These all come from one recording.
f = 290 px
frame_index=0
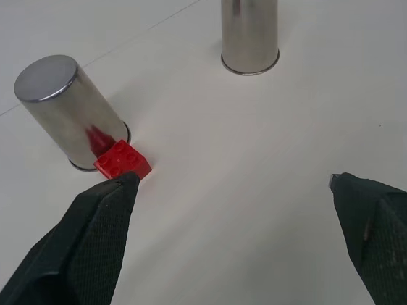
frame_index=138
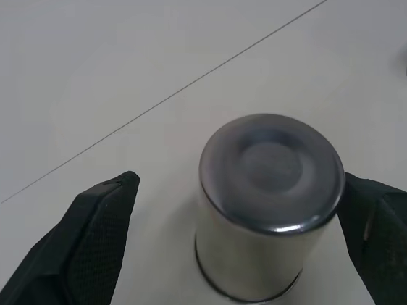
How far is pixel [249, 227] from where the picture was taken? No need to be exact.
The depth is 8 centimetres.
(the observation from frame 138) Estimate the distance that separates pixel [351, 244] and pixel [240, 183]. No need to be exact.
The distance is about 4 centimetres.
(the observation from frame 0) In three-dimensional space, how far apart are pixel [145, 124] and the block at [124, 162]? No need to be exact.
Approximately 5 centimetres.
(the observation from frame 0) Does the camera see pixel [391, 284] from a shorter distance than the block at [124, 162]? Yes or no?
Yes
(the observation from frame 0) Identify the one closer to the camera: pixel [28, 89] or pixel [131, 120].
Pixel [28, 89], it seems.
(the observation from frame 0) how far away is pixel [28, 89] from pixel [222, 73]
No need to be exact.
About 17 centimetres, straight-line.
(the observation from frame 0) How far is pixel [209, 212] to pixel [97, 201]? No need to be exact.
That's roughly 14 centimetres.
